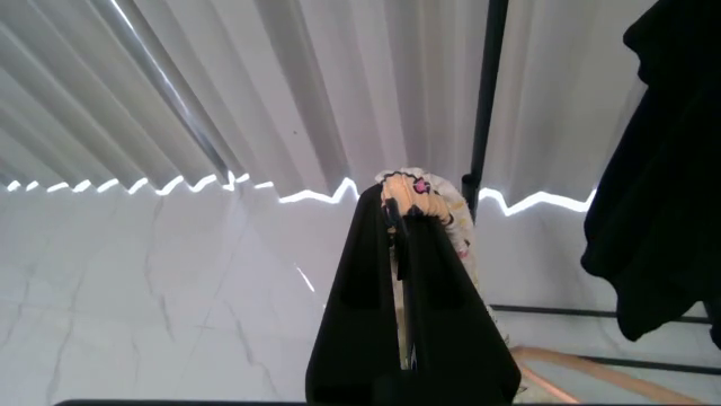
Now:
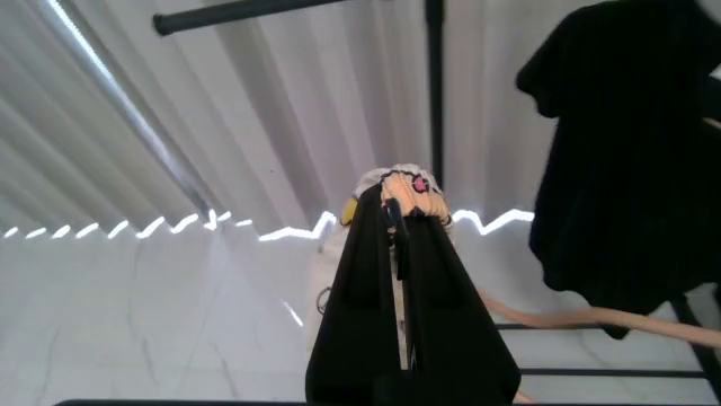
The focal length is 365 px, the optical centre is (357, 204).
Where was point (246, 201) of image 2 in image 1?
[266, 163]
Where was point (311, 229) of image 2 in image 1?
[331, 194]
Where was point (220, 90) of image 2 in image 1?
[245, 46]
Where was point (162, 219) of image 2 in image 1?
[181, 178]
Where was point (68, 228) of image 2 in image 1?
[88, 183]
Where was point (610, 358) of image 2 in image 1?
[631, 348]
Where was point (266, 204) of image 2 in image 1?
[287, 166]
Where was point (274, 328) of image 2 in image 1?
[289, 294]
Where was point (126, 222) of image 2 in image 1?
[145, 179]
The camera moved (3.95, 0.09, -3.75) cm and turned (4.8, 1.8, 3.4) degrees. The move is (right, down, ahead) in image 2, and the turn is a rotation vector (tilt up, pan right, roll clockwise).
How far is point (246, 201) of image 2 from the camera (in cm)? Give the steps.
Match in image 1: (266, 163)
Lens distortion: small
Without the rotation = (266, 163) rotated by (-4.8, -1.8, -3.4) degrees = (253, 199)
Disparity in x = 253 - 246 = 7 px, too small to triangulate
Depth by eye ≈ 152.6 cm
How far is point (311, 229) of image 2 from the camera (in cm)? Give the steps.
Match in image 1: (331, 194)
Lens distortion: small
Without the rotation = (331, 194) rotated by (-4.8, -1.8, -3.4) degrees = (320, 227)
Disparity in x = 320 - 311 = 9 px, too small to triangulate
Depth by eye ≈ 159.4 cm
